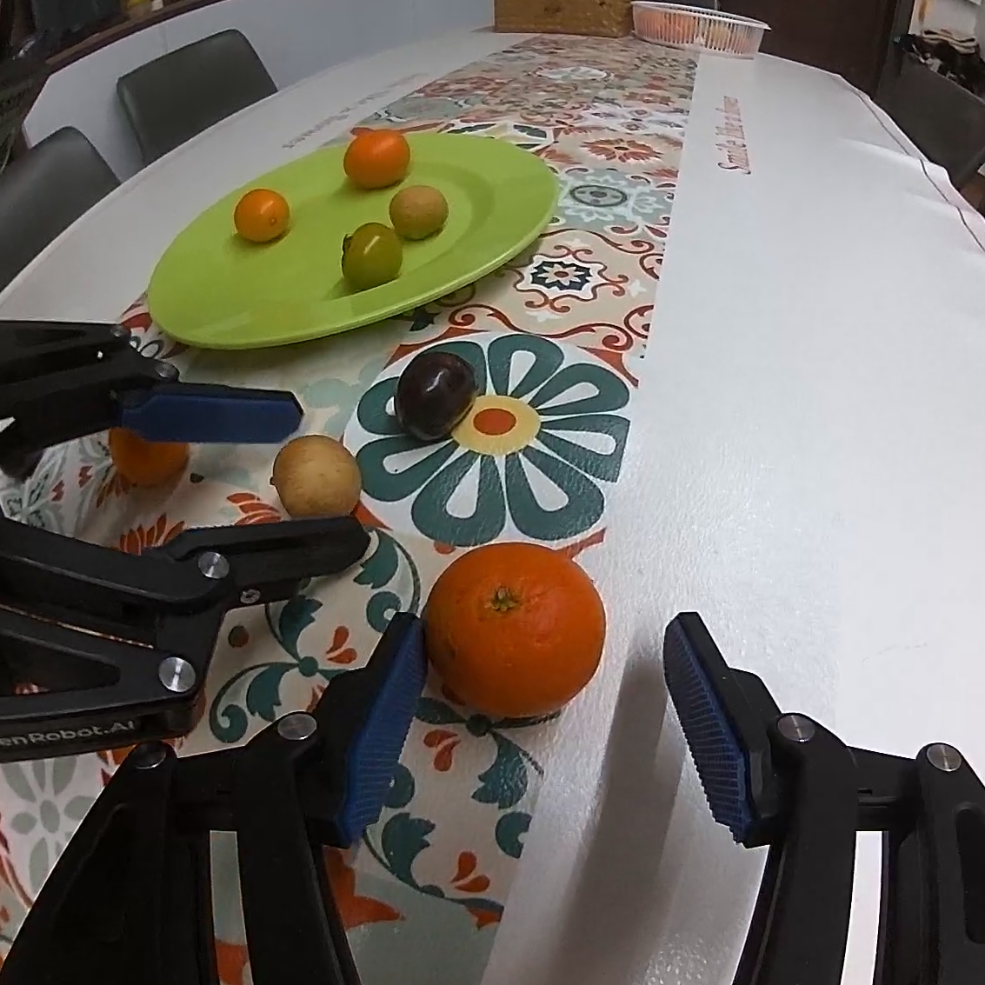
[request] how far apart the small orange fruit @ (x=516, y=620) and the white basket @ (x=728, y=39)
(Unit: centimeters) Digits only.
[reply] 105.5
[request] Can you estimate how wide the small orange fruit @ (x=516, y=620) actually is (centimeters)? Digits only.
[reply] 3.9
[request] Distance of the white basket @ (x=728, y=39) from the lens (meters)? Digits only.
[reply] 0.680
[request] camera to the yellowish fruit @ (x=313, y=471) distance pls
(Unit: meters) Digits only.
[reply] 0.138
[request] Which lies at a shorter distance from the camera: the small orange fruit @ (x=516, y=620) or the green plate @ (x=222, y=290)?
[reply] small orange fruit
